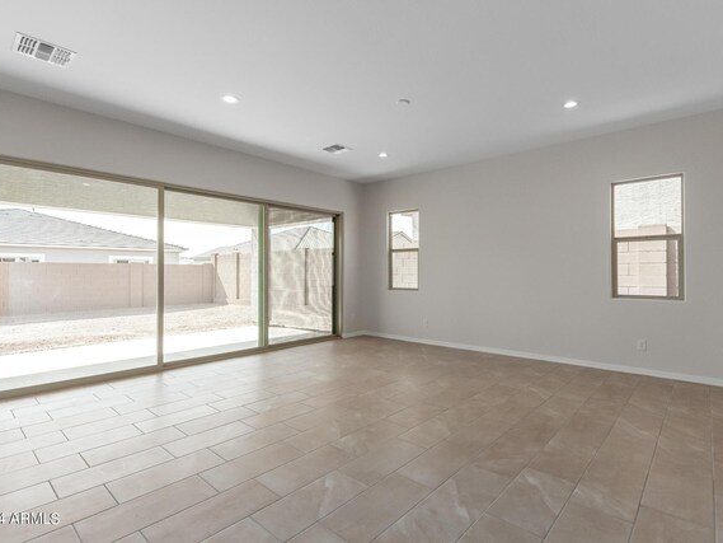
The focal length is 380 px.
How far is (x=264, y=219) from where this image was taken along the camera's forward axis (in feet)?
19.2

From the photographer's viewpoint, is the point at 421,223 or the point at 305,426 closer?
the point at 305,426

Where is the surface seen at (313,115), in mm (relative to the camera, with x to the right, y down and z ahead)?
(-509, -1674, 4092)

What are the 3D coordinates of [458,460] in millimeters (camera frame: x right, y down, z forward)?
(602, 1173, 2330)

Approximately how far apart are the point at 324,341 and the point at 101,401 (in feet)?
11.4

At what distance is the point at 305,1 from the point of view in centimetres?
236

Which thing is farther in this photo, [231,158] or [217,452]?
[231,158]

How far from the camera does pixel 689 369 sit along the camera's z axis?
3.94m

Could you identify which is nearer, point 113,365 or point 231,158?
point 113,365

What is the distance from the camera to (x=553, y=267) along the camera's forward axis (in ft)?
16.1

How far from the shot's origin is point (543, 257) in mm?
4984

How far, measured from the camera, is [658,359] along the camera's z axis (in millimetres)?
4120

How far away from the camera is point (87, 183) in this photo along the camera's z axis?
420 centimetres

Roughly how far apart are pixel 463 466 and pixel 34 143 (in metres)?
4.68

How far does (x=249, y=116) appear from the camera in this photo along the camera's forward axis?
4.14m

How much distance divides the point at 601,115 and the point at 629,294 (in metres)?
2.08

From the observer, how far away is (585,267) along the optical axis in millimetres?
4628

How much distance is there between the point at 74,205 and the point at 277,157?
251 centimetres

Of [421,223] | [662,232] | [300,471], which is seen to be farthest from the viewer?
[421,223]

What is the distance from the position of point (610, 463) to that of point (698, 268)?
288 centimetres

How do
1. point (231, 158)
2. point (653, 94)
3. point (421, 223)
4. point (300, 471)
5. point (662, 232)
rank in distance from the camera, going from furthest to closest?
point (421, 223)
point (231, 158)
point (662, 232)
point (653, 94)
point (300, 471)

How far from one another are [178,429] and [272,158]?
156 inches

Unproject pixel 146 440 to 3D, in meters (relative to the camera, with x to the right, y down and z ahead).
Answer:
(-1.48, 1.17, 2.70)
